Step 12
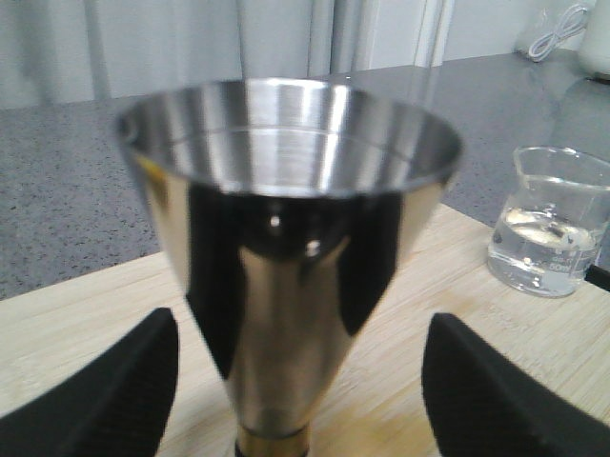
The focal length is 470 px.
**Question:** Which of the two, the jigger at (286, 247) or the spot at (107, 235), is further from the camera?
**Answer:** Looks like the spot at (107, 235).

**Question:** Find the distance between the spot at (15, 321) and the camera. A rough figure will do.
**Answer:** About 18 cm from the camera.

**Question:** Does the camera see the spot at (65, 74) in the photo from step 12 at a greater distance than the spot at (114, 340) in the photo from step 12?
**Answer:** Yes

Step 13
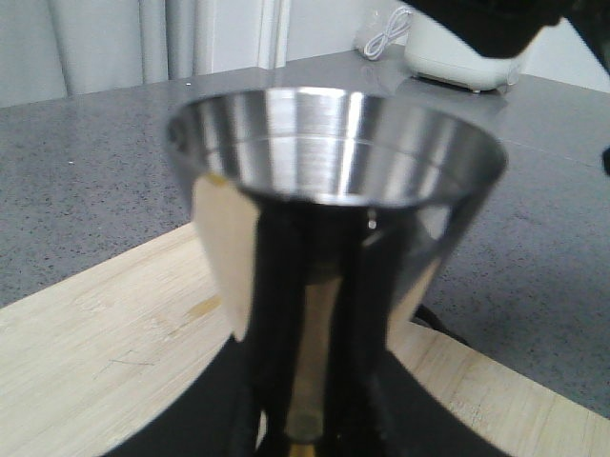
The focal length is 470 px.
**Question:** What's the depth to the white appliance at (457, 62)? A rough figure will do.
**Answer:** It's 85 cm away.

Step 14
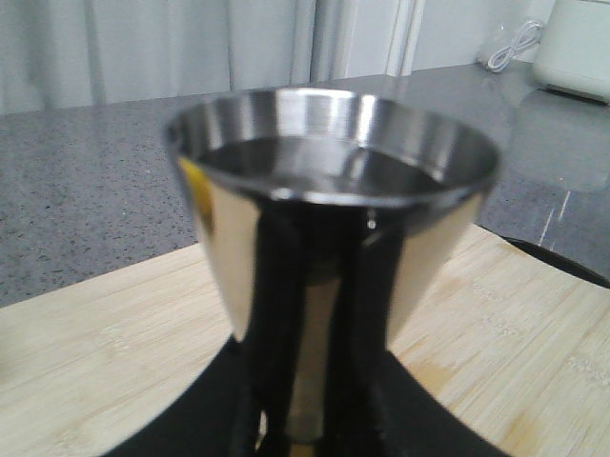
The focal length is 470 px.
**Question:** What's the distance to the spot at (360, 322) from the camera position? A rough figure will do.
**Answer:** Roughly 6 cm from the viewpoint.

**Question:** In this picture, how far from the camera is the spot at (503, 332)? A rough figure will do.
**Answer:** The depth is 23 cm.

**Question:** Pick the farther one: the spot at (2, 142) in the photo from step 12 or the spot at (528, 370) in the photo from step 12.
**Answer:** The spot at (2, 142) in the photo from step 12, it's more distant.

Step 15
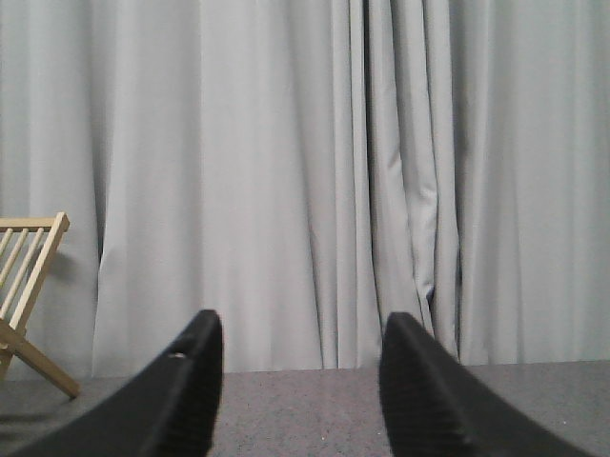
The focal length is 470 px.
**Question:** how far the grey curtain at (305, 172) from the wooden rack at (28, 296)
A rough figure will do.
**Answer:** They're about 43 cm apart.

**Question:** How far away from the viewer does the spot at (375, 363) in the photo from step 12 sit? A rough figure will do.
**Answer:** The depth is 18 cm.

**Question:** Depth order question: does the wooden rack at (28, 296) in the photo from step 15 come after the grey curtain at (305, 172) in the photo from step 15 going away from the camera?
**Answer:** No

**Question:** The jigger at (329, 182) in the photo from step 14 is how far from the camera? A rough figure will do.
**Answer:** It's about 9 cm away.

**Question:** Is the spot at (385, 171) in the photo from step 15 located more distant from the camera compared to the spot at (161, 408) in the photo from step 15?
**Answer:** Yes

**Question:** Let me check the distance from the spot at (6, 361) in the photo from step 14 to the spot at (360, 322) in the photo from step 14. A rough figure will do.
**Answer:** Just about 18 cm.

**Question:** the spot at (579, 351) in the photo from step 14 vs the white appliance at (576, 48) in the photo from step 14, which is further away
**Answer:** The white appliance at (576, 48) in the photo from step 14 lies farther out.

